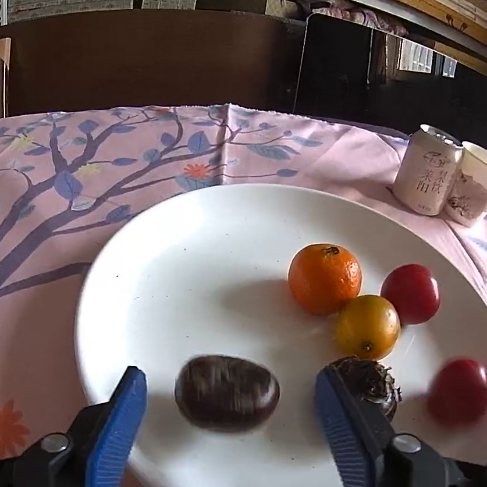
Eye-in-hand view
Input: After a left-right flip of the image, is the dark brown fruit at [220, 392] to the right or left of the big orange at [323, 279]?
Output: Right.
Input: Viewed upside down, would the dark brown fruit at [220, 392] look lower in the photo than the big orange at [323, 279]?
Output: No.
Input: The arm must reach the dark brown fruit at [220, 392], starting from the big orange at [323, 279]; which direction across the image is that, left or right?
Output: Left.
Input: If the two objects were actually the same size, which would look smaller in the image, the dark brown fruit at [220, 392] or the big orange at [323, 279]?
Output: The big orange.
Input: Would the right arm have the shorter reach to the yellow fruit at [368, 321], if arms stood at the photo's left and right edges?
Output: Yes.
